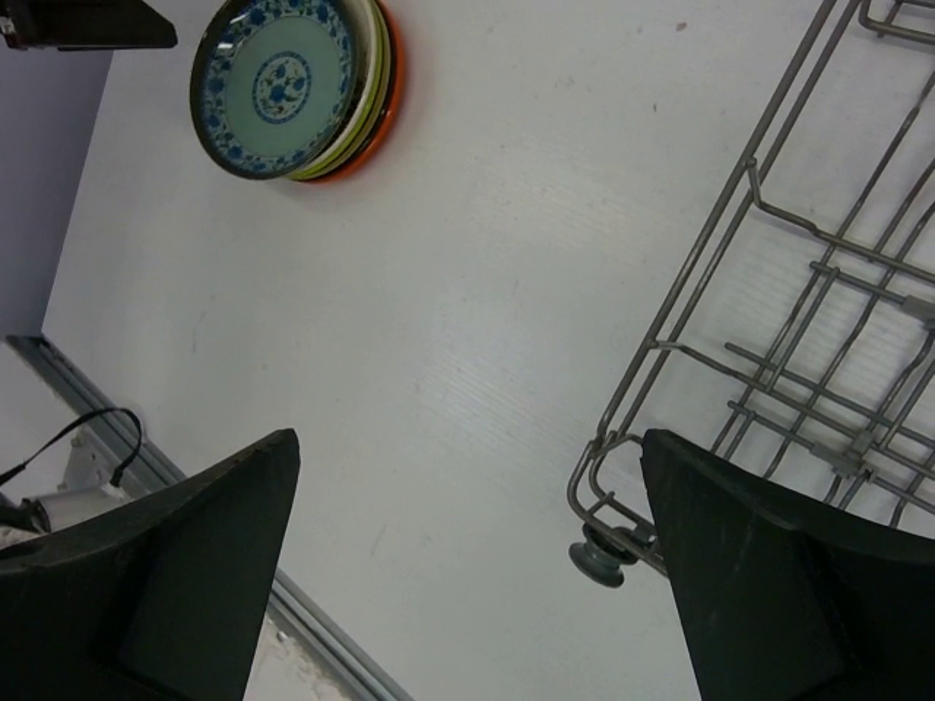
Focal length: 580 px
To get the yellow plate seen at x=313, y=168 out of the picture by the shortest sideways route, do I slide it right or left?
=> left
Is more or less of the yellow plate seen at x=313, y=168 found on the photo's left half than on its right half?
=> more
